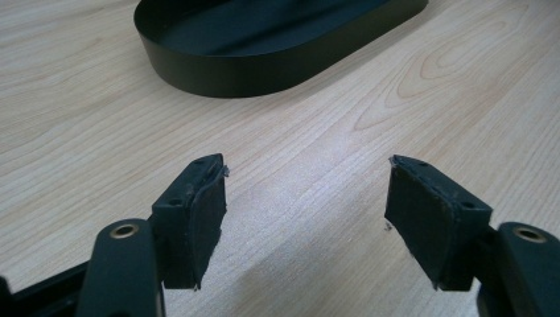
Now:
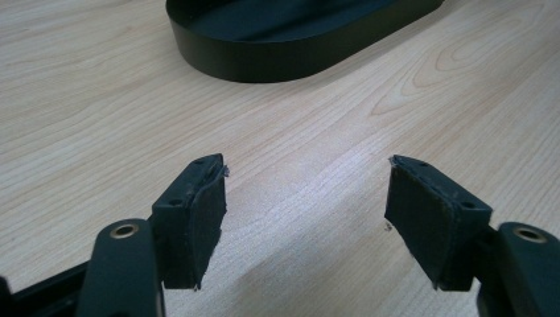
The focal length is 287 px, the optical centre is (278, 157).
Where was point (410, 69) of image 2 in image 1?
[394, 78]
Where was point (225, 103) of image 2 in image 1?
[199, 121]
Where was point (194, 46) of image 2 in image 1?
[165, 61]
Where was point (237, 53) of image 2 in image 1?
[209, 68]
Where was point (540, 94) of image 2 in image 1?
[528, 102]
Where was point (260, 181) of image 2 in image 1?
[235, 210]
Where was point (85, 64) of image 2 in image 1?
[49, 80]
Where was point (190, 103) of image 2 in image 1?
[162, 122]
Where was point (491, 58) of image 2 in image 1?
[477, 64]
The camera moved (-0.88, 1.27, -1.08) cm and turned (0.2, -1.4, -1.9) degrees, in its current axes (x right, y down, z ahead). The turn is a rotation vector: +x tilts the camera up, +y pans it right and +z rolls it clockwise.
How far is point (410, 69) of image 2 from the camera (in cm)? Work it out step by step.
Match in image 1: (394, 78)
Lens distortion: small
With the camera's turn undone = (394, 78) rotated by (-0.2, 1.4, 1.9) degrees = (405, 82)
Parallax in y = 82 - 69 = 13 px
Pixels from centre = 82 - 157 = -75 px
Depth = (focal length × move down - pixels from centre × move ahead) / parallax = (287 × 1.27 - (-75) × (-1.08)) / 13 = (364.49 - 81) / 13 = 283.49 / 13 = 21.8 cm
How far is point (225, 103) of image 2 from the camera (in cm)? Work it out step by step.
Match in image 1: (199, 121)
Lens distortion: small
With the camera's turn undone = (199, 121) rotated by (-0.2, 1.4, 1.9) degrees = (208, 120)
Parallax in x = 208 - 225 = -17 px
Pixels from centre = 208 - 278 = -70 px
Depth = (focal length × move right - pixels from centre × move ahead) / parallax = (287 × (-0.88) - (-70) × (-1.08)) / (-17) = (-252.56 - 75.6) / (-17) = -328.16 / (-17) = 19.3 cm
